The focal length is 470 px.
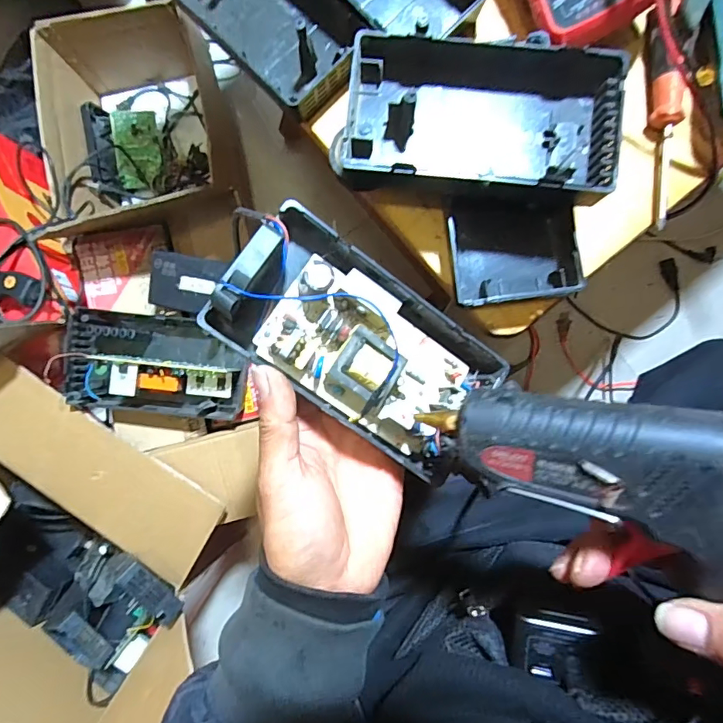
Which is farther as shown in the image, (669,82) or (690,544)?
(669,82)

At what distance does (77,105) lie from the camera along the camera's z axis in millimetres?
839

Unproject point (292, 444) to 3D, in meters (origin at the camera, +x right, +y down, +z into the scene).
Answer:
(-0.037, 0.045, 0.254)

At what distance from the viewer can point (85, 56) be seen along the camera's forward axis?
0.827m

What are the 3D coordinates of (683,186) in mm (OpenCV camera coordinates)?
(234, -127, 342)

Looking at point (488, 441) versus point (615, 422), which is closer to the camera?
point (615, 422)

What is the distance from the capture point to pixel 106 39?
818 mm

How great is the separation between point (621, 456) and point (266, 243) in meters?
0.189

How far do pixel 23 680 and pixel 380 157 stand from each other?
883mm

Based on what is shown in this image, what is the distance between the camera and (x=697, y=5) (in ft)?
0.993

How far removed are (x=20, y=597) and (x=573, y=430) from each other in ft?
3.093

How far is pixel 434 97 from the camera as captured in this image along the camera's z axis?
323 mm

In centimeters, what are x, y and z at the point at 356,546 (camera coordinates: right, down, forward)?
(-0.3, 10.6, 27.0)

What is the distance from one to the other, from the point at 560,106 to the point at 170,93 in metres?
0.860

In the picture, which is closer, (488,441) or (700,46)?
(488,441)

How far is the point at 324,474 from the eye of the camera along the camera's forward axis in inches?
10.78

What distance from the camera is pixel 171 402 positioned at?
610 millimetres

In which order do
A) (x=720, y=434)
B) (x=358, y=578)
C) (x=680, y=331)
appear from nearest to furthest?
(x=720, y=434), (x=358, y=578), (x=680, y=331)

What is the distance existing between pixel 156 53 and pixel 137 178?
22.9cm

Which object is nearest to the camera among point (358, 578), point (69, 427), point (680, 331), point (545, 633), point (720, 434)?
point (720, 434)

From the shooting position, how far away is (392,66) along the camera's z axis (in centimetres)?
31.3

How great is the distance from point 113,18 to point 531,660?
106.0 centimetres

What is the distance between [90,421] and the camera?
60.1 centimetres
